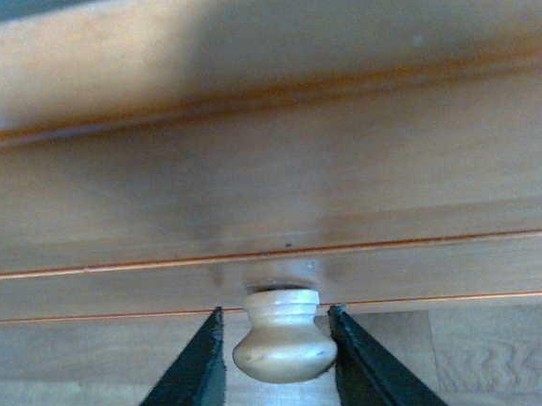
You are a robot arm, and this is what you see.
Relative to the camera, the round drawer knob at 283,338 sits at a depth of 3.4 inches.
